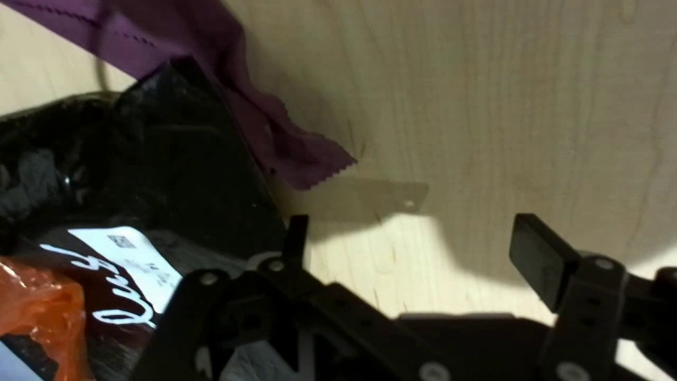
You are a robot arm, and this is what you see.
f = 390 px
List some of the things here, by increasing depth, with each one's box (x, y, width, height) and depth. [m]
1. purple cloth: [0, 0, 355, 189]; 0.173 m
2. black plastic package: [0, 59, 291, 322]; 0.199 m
3. orange plastic bag: [0, 257, 93, 124]; 0.259 m

